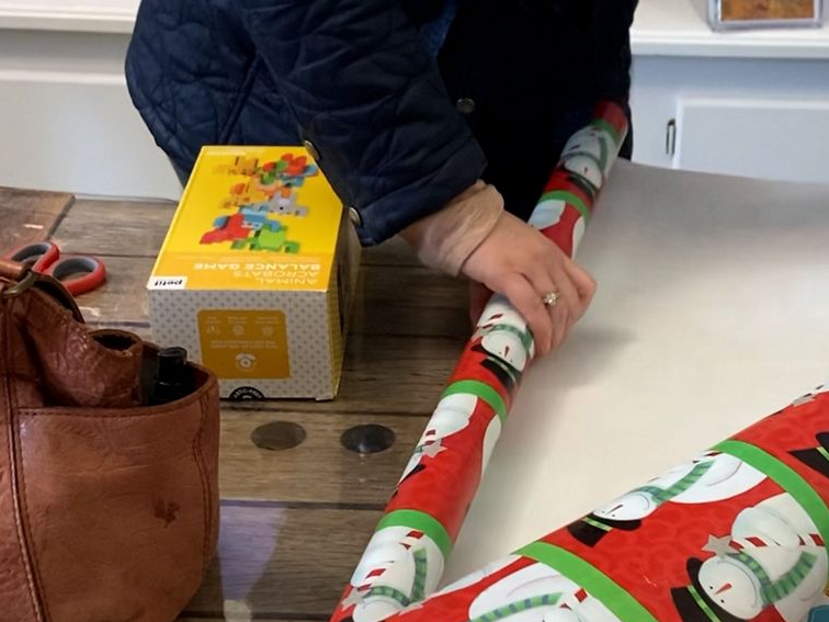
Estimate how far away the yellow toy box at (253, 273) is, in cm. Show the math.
Opposite edges: (253, 145), (253, 400)
True span across the line of sight ~ 20.6 cm
Span in the image = 400 - 145 = 255 px
Focal length ~ 1280 px
Depth = focal length * true span / span in the image = 1280 * 20.6 / 255 = 103.4 cm
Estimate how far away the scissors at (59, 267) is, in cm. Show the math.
Opposite edges: (28, 244), (102, 286)
True span across the line of sight ~ 8.1 cm
Span in the image = sqrt((102 - 28)**2 + (286 - 244)**2) = 85 px
Depth = focal length * true span / span in the image = 1280 * 8.1 / 85 = 122.0 cm
